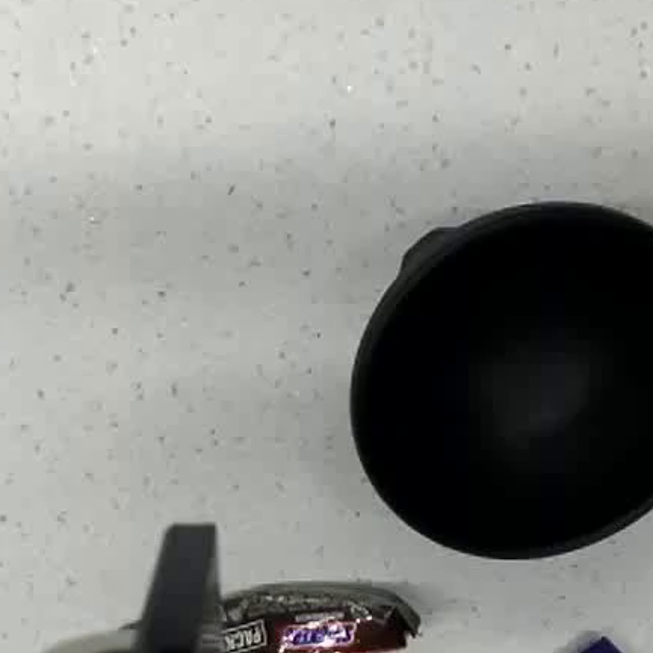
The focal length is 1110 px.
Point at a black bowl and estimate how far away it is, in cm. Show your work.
Position in the image: (540, 381)
Edge pixels: (538, 203), (538, 558)
Span in the image = 558 - 203 = 355 px
True span: about 11.2 cm
Depth = focal length * true span / span in the image = 1110 * 11.2 / 355 = 35.0 cm
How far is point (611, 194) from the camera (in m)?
0.373
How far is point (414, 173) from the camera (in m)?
0.363
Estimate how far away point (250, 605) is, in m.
0.421
